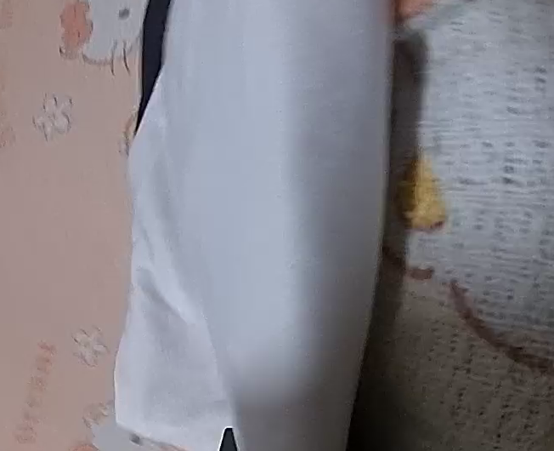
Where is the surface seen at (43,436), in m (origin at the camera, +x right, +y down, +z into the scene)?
(-0.342, 0.293, 0.659)

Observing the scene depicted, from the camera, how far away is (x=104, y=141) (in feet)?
1.859

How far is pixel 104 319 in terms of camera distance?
2.062 feet

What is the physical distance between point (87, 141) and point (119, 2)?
0.164 m

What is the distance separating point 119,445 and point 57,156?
385mm

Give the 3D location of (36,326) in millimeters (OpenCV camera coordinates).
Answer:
(-319, 124, 632)

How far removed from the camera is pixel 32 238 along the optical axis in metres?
0.607

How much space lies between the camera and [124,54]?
539mm

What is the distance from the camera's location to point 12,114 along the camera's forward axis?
579mm

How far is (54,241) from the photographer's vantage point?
60.7cm

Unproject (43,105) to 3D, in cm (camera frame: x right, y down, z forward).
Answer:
(-27.7, -15.0, 57.4)

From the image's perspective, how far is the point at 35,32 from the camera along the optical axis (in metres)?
0.563

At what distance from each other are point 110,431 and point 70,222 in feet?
0.941

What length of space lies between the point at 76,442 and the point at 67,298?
0.214 meters

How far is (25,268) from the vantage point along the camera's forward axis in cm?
61.6

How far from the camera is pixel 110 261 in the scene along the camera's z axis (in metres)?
0.606
